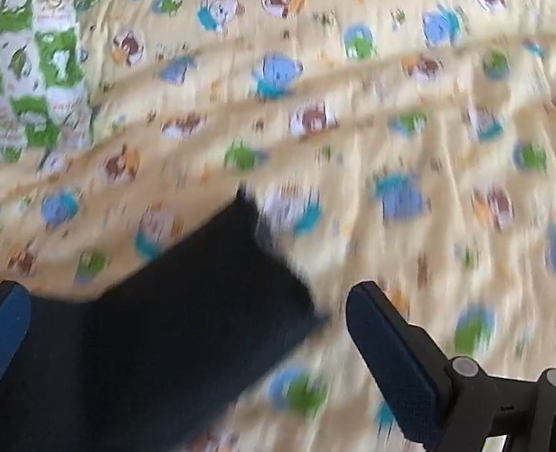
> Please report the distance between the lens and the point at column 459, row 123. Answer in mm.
It's roughly 226 millimetres from the lens.
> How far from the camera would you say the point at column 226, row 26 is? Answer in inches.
9.9 inches, roughly.
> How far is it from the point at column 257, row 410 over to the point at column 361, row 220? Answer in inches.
Around 4.2 inches.
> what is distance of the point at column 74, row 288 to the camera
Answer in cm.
Around 21.3 centimetres.
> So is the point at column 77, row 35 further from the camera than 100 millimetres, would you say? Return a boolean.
true
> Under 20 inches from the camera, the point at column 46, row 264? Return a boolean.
true
